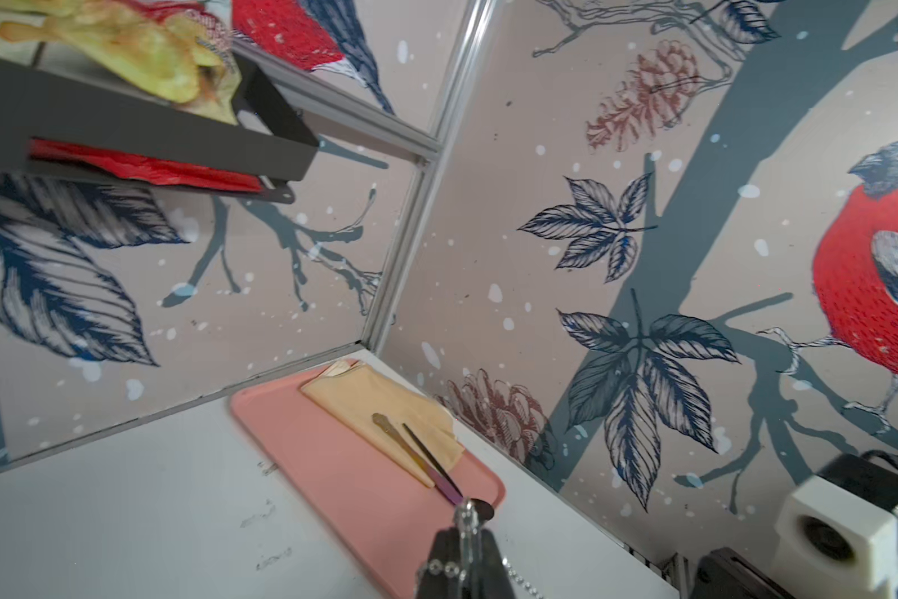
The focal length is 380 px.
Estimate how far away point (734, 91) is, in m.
0.527
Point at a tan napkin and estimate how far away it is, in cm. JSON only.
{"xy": [352, 393], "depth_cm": 66.7}
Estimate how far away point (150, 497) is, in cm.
40.6
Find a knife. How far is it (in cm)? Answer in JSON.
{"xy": [382, 421], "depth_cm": 64.2}
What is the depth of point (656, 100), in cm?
57.0
